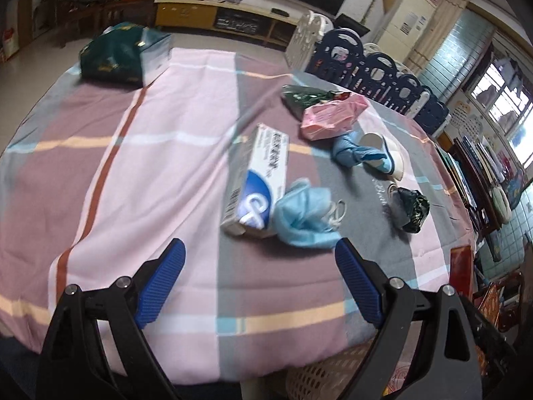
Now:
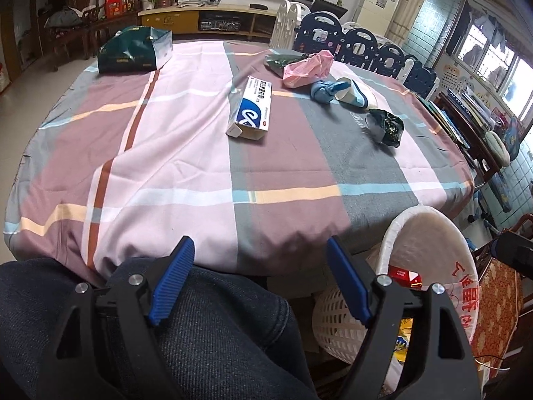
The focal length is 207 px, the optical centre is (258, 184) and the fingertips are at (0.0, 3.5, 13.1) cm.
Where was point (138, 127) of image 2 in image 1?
[103, 190]
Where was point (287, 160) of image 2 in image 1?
[290, 268]
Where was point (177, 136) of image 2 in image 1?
[148, 225]
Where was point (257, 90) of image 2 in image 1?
[269, 153]
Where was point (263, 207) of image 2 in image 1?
[252, 339]
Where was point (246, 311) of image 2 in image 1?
out of view
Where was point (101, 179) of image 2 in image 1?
[57, 279]
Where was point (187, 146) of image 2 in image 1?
[162, 243]
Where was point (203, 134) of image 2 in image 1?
[186, 225]
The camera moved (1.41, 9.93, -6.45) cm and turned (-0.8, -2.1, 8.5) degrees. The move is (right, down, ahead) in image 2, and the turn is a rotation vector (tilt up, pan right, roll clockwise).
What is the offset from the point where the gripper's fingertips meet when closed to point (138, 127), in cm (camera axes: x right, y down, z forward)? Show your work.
Same point in image 1: (103, 190)
Lens distortion: too large to triangulate
Depth ≈ 23.2 cm
Right of the camera ≈ -15.9 cm
Down from the camera ≈ -7.5 cm
From the fingertips = (right, down, depth) − fingertips = (-15.9, -7.5, 23.2) − (0.0, 3.5, 13.1) = (-15.9, -11.0, 10.1) cm
Between the fingers? no
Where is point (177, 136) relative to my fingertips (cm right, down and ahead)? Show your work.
Same point in image 1: (148, 225)
Lens distortion: too large to triangulate
Depth ≈ 21.8 cm
Right of the camera ≈ -9.3 cm
Down from the camera ≈ -5.5 cm
From the fingertips = (right, down, depth) − fingertips = (-9.3, -5.5, 21.8) − (0.0, 3.5, 13.1) = (-9.3, -9.0, 8.7) cm
Between the fingers? no
